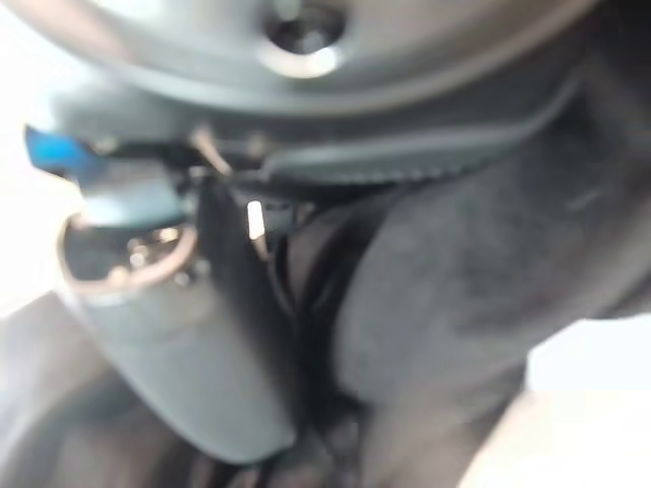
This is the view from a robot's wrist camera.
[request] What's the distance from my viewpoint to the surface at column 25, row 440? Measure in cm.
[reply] 6.9 cm
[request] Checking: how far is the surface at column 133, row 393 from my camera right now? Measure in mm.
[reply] 91 mm
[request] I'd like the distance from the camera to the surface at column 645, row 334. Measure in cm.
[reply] 8.4 cm
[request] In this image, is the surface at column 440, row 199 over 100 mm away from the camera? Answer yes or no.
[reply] no
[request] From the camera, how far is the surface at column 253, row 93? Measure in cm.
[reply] 4.8 cm
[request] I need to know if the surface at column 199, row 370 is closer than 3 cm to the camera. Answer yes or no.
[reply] no
